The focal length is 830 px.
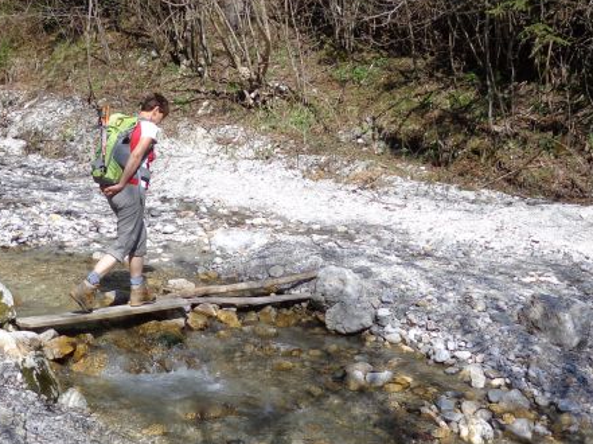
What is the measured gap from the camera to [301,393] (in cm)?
641

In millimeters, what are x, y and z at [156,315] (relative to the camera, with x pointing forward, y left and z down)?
(7320, 1238, 812)

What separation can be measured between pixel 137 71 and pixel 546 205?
8.10 metres

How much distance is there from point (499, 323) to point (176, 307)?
2748 millimetres

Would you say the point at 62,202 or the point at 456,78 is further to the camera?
the point at 456,78

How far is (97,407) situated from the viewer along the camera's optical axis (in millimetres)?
5847

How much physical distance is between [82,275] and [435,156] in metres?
5.52

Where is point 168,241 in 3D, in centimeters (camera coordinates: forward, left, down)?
(938, 146, 21)

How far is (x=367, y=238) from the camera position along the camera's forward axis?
9.20 metres

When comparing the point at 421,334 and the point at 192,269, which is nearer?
the point at 421,334

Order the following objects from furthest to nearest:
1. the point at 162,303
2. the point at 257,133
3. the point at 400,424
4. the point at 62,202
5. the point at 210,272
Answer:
the point at 257,133 > the point at 62,202 > the point at 210,272 > the point at 162,303 > the point at 400,424

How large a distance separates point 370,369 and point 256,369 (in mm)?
907

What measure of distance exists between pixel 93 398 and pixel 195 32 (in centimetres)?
901

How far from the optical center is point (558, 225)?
9.28 metres

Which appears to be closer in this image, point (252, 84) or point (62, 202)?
point (62, 202)

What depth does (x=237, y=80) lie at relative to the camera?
43.7ft

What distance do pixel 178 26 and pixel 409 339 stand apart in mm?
8641

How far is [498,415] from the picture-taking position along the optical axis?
627 centimetres

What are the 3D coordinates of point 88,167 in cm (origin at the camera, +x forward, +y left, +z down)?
(1211, 312, -81)

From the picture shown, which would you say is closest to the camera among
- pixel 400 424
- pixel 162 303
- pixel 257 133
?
pixel 400 424

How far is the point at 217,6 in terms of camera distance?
12.7 metres

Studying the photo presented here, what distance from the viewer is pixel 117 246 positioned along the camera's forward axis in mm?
7152

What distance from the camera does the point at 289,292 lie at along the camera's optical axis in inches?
309
